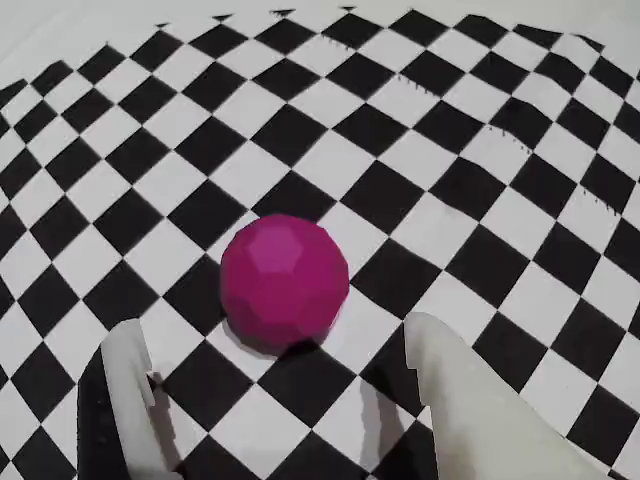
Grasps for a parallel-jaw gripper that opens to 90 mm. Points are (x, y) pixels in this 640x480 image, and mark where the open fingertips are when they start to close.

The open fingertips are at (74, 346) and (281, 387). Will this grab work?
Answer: No

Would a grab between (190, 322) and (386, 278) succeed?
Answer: Yes

